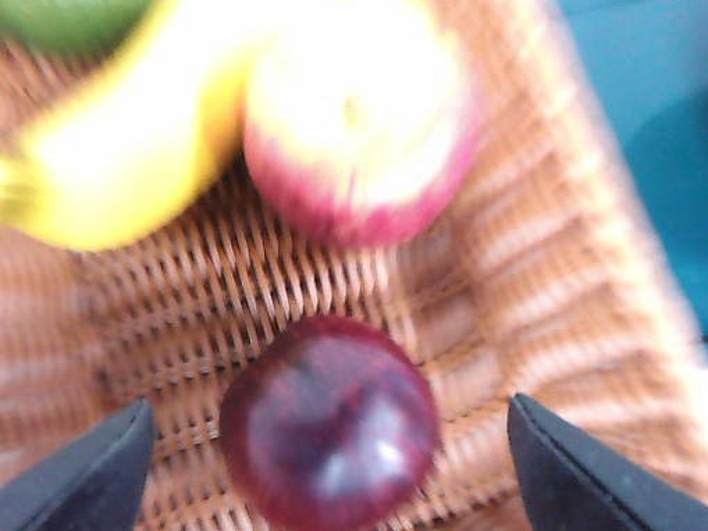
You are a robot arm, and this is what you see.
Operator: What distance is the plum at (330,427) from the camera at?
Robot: 6.1 inches.
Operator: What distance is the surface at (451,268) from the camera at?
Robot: 9.0 inches.
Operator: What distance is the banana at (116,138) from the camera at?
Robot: 6.8 inches.
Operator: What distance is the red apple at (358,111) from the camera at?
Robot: 6.7 inches.
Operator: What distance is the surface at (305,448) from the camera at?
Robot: 6.1 inches.
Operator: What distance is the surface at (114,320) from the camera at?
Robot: 8.4 inches.
